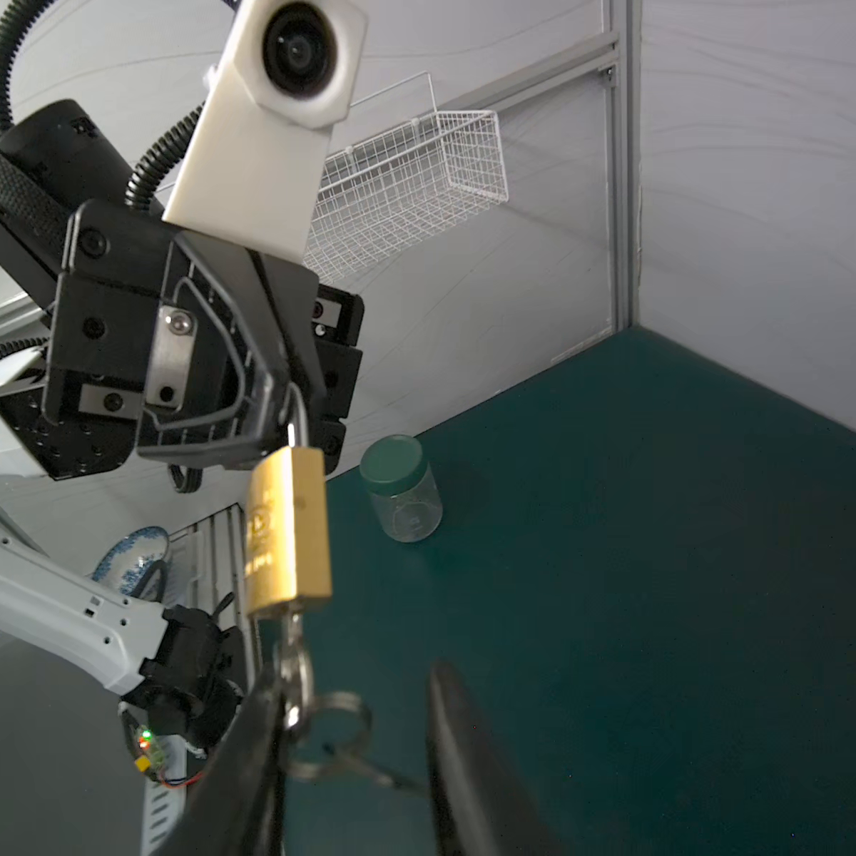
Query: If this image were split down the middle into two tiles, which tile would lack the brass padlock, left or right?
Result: right
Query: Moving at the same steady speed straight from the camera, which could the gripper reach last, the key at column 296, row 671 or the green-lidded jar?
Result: the green-lidded jar
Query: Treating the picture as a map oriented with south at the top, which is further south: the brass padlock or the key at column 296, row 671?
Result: the brass padlock
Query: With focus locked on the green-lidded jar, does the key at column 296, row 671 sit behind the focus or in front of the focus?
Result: in front of the focus
